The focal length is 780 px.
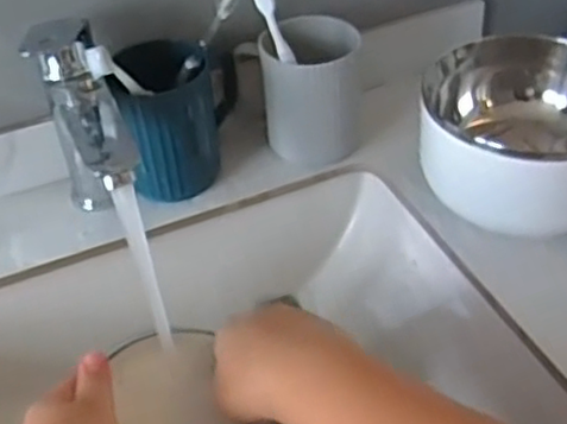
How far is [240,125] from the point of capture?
682 millimetres

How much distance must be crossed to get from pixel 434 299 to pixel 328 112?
0.168m

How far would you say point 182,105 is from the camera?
0.582 meters

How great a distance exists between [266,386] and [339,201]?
25.2cm

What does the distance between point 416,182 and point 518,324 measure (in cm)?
14.7

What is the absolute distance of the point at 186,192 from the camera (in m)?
0.632

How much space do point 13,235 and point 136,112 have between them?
0.479 ft

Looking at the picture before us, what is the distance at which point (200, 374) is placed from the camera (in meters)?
0.561

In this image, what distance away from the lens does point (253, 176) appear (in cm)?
66.3

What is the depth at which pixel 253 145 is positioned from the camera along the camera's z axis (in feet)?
2.225

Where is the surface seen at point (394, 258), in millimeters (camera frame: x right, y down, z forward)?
(90, 36, 645)

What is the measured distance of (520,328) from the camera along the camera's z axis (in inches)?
20.87

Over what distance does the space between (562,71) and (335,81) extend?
0.572 ft

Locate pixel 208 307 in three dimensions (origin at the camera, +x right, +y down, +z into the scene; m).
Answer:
(-0.063, 0.078, 0.666)

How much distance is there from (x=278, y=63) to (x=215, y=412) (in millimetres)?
262

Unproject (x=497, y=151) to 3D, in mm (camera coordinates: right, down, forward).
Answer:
(147, -42, 537)

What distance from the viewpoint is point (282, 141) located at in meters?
0.654

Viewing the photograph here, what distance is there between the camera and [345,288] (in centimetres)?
67.7
